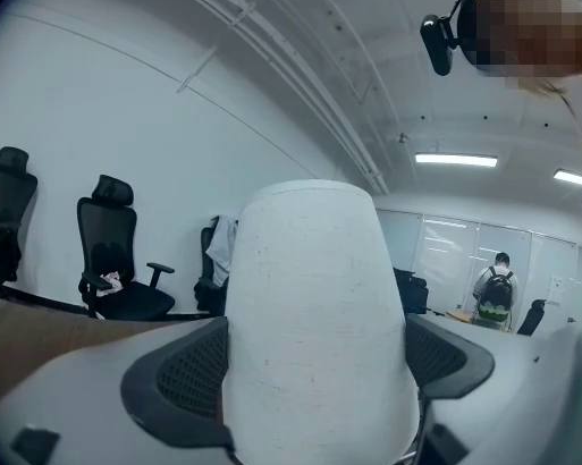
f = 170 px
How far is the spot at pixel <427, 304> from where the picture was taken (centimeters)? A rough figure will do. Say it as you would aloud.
two hundred thirty-nine centimetres

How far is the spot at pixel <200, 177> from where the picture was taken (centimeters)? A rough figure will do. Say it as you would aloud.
one hundred fifty centimetres

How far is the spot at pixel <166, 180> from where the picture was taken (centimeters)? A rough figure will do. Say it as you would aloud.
one hundred thirty-two centimetres

